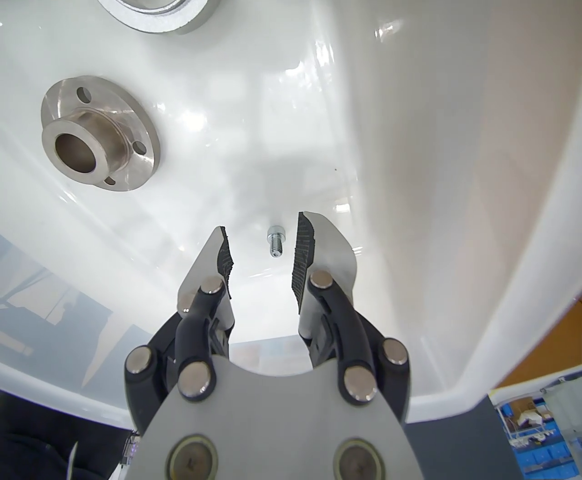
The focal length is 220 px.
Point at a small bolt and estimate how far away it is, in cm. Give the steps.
Location: (274, 242)
Endpoints: (276, 225), (276, 257)
Apparent span = 257 - 225 = 32 px
Physical span: about 2.1 cm
Distance = focal length * physical span / apparent span = 220 * 2.1 / 32 = 14.4 cm
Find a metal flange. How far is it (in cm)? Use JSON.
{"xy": [99, 134], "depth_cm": 9.0}
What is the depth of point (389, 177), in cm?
10.9
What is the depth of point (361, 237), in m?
0.15
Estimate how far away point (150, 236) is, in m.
0.16
